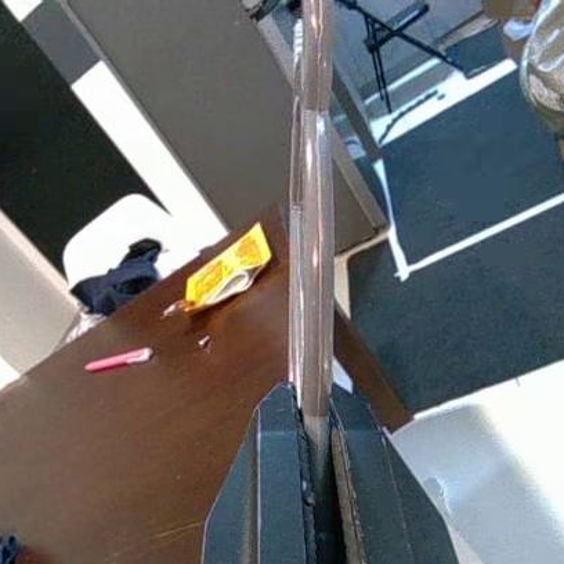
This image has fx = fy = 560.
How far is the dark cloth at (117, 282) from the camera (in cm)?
115.7
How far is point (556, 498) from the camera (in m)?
0.56
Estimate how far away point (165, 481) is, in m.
0.42
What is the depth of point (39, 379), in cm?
82.5
